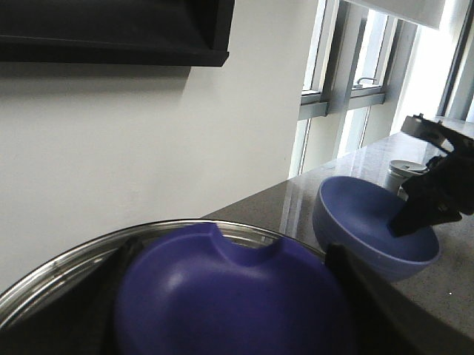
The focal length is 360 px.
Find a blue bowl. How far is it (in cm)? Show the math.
Location: (200, 293)
Opposite edges: (120, 289), (340, 289)
Size in the image = 340 - 120 = 220 px
Actual size ≈ 5.2 cm
Distance from the camera = focal length · actual size / size in the image = 360 · 5.2 / 220 = 8.5 cm
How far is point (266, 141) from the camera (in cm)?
79.4
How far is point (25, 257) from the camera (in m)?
0.448
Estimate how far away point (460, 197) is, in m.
0.398
